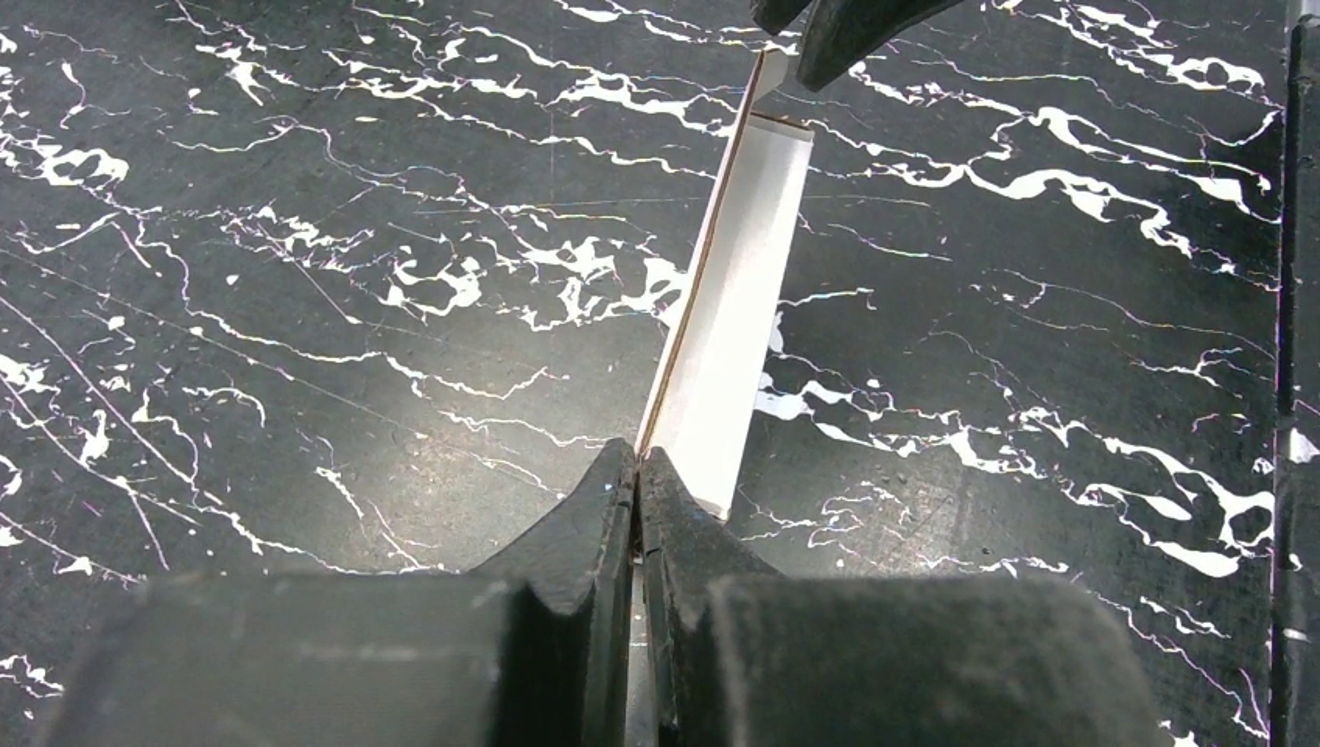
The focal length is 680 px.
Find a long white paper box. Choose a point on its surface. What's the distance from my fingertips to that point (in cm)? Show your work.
Where the fingertips would meet: pixel (637, 460), depth ~ 14.9 cm
Long white paper box: pixel (707, 374), depth ~ 17.5 cm
Ahead = object depth - fingertip depth = 17.5 - 14.9 = 2.6 cm
Right of the fingertips ~ 1.8 cm
Down from the fingertips ~ -1.9 cm
Total distance = sqrt(ahead**2 + right**2 + down**2) = sqrt(2.6**2 + 1.8**2 + (-1.9)**2) = 3.7 cm
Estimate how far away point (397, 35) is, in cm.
35.5
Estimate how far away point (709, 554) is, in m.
0.086
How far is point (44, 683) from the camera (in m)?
0.219
